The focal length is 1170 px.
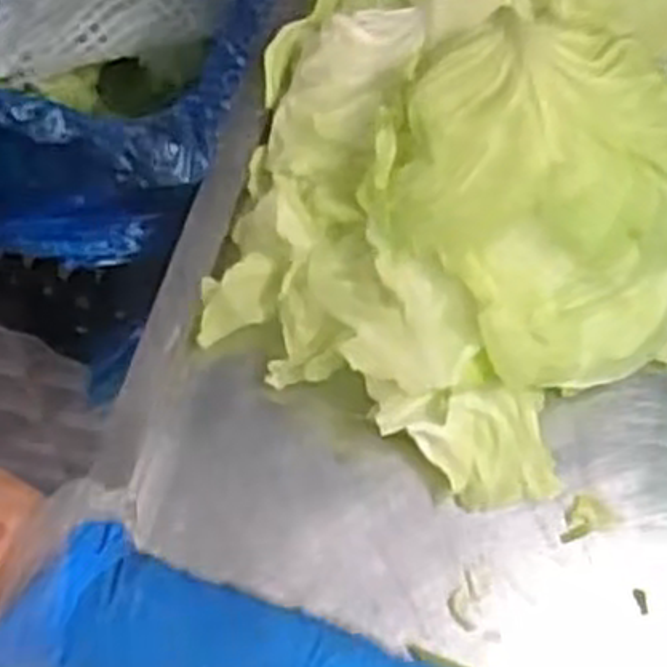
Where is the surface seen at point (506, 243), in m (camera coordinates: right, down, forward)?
(0.069, -0.036, 0.476)

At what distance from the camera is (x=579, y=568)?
506 mm

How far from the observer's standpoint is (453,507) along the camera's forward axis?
0.512 m

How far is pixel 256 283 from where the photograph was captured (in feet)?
1.704

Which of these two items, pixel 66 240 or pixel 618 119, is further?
pixel 66 240

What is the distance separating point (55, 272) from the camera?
29.80 inches

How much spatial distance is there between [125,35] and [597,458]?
15.80 inches

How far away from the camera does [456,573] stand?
50.1cm

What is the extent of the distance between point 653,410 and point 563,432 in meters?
0.044

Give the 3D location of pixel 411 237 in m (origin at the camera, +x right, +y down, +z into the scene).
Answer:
(0.032, -0.040, 0.490)

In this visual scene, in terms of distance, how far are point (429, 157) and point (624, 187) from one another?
7.8 centimetres

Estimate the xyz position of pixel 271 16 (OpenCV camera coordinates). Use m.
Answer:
(-0.031, -0.158, 0.575)

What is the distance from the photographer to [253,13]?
1.866ft

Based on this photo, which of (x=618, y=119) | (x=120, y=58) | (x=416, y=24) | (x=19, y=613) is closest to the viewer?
(x=19, y=613)

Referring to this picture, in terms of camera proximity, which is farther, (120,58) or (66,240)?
(120,58)

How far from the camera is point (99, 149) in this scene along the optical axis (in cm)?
53.0

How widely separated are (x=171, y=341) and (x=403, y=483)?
0.117m

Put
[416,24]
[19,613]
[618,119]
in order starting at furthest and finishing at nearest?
[416,24] > [618,119] > [19,613]

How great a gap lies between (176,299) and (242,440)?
69mm

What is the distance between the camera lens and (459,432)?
1.638 ft

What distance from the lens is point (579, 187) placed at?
1.547ft

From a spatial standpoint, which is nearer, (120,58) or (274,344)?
(274,344)

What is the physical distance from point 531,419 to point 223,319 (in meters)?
0.140
